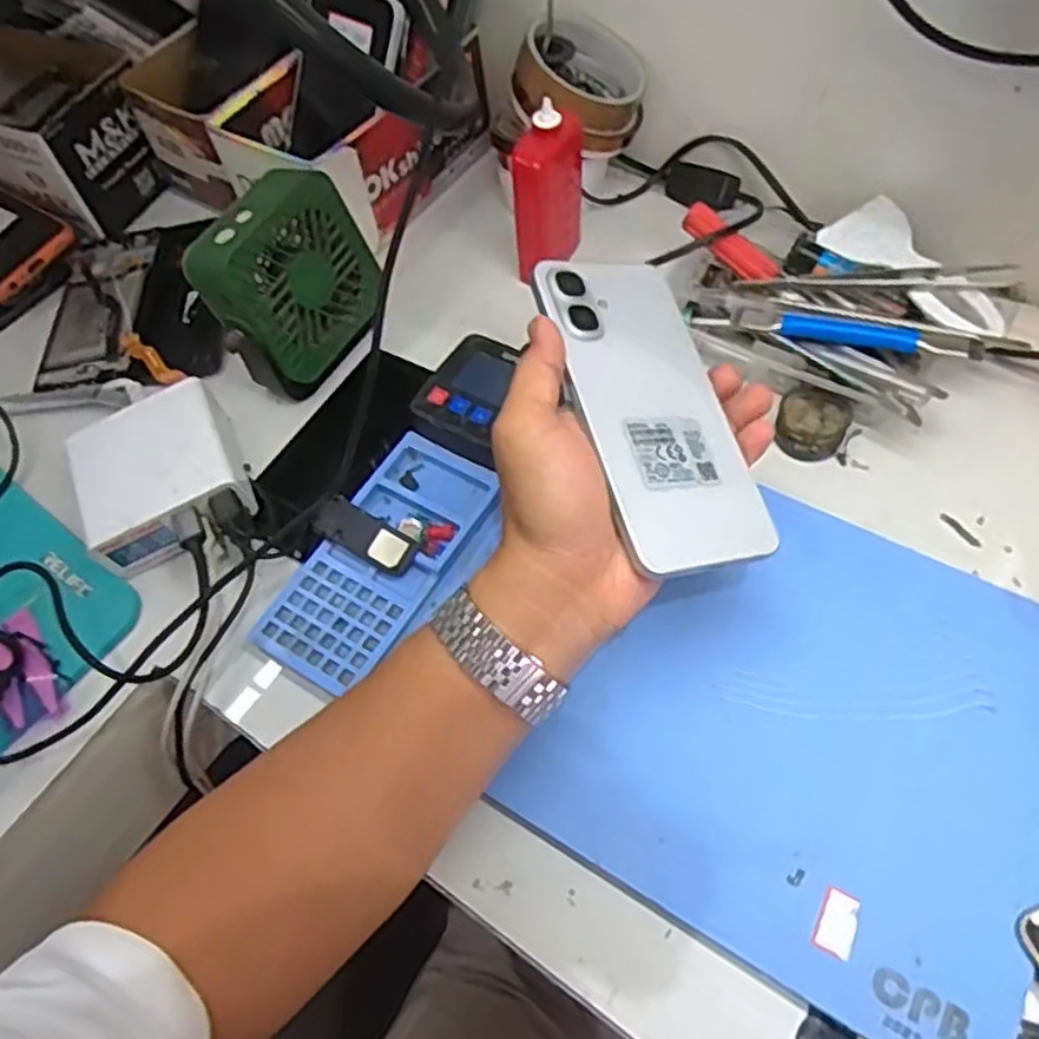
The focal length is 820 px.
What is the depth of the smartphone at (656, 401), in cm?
37.9
